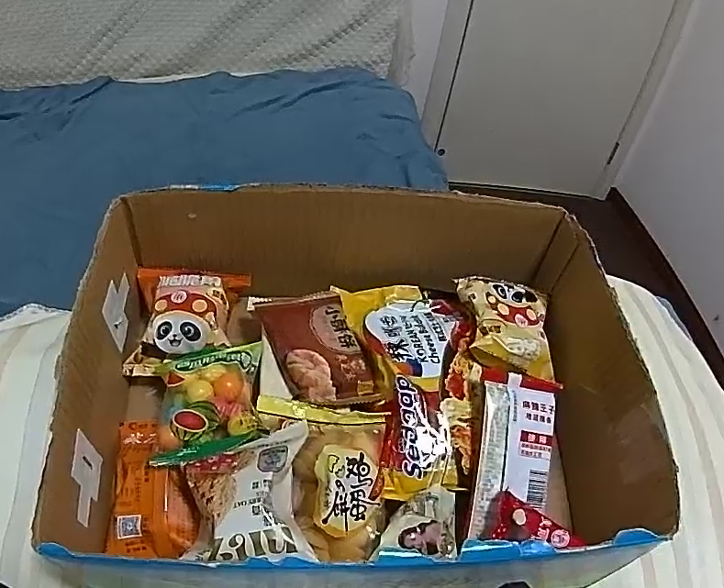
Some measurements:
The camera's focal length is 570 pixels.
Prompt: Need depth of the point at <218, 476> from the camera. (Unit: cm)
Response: 28.5 centimetres.

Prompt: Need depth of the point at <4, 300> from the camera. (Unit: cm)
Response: 82.4 centimetres.

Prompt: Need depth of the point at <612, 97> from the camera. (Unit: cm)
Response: 194.3 centimetres.

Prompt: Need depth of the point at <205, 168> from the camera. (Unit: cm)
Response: 113.9 centimetres.

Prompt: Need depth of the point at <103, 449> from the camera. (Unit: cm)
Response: 31.1 centimetres.

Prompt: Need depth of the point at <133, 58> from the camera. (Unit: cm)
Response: 137.4 centimetres.

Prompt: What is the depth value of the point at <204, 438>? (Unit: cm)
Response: 31.2 centimetres.

